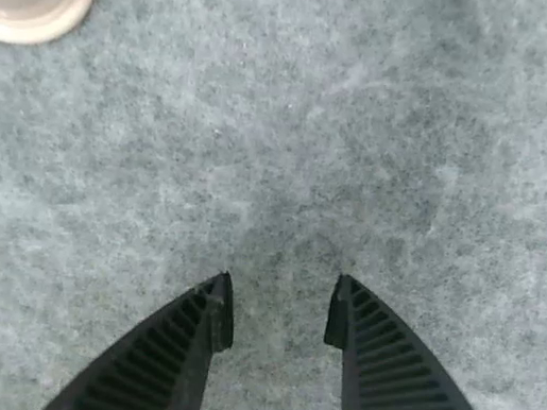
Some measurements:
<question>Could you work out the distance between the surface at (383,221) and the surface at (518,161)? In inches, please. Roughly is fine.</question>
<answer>Approximately 2 in</answer>
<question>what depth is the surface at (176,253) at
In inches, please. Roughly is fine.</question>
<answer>Approximately 5 in</answer>
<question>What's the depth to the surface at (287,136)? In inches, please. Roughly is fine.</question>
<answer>Approximately 5 in</answer>
